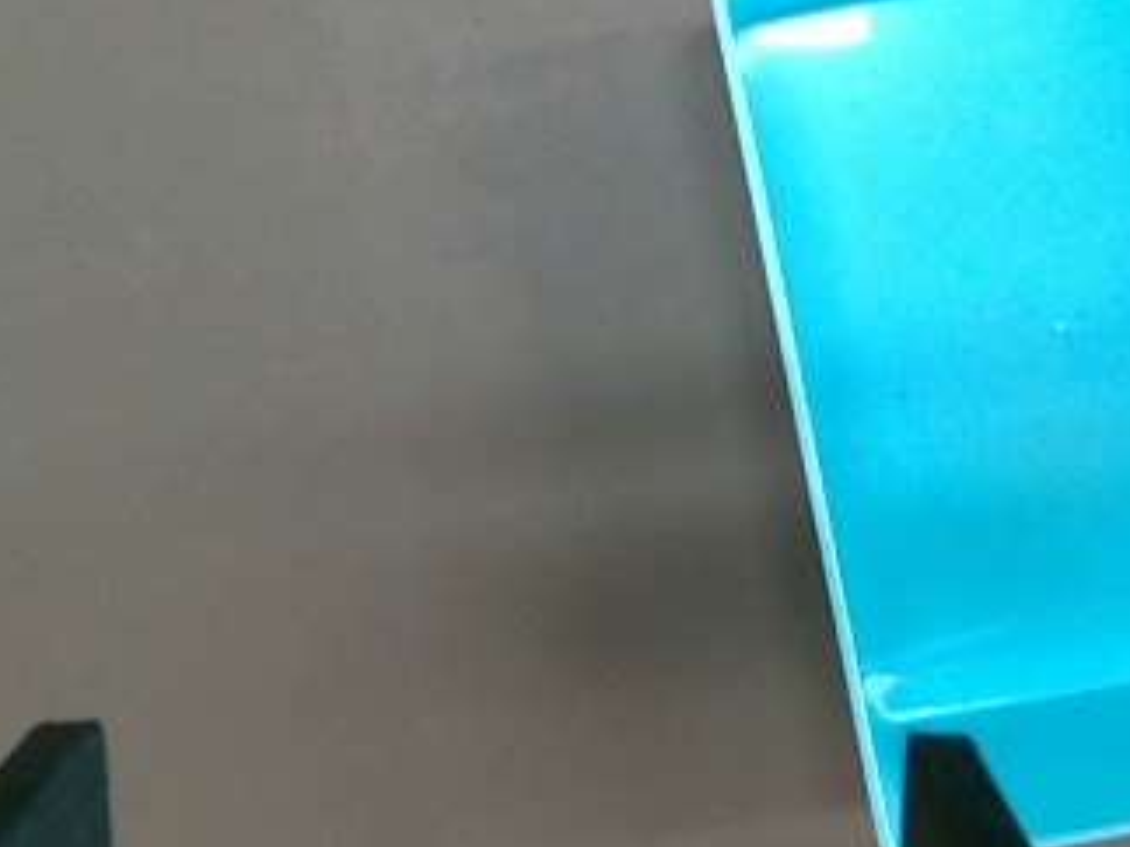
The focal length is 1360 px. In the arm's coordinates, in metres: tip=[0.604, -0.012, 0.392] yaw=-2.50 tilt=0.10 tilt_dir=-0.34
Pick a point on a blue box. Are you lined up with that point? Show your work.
Blue box: pixel (1124, 180)
Going straight down, the gripper lands at: (624, 385)
Error right in the picture ≈ 0.201 m
Error up in the picture ≈ 0.082 m
Picture right, in the arm's axes = (cos(yaw), sin(yaw)) = (cos(-2.50), sin(-2.50)) = (-0.801, -0.598)
Picture up, in the arm's axes = (-sin(yaw), cos(yaw)) = (0.598, -0.801)
Move = error right · picture right + error up · picture up = 0.201 · (-0.801, -0.598) + 0.082 · (0.598, -0.801) = (-0.112, -0.186) m
New position = tip + move = (0.604, -0.012) + (-0.112, -0.186) = (0.492, -0.198) m
Length of the move = √((-0.112)² + (-0.186)²) = 0.217 m
Lined up (within 0.02 m)? 0.217 ≥ 0.02, so no
